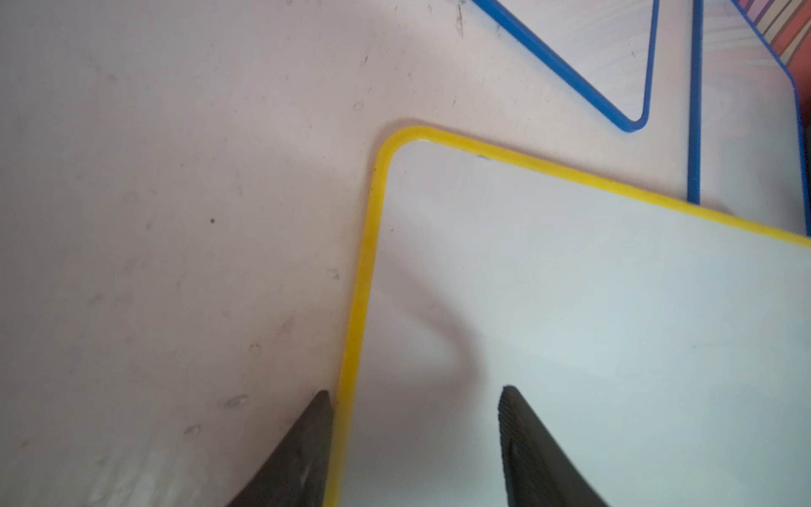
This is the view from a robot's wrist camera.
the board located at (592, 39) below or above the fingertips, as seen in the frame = Above.
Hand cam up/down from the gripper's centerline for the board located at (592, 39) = Up.
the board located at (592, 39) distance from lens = 7.3 inches.
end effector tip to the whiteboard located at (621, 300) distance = 5.4 inches.
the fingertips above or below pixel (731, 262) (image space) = Below.
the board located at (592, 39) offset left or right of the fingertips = 4.8 inches right.
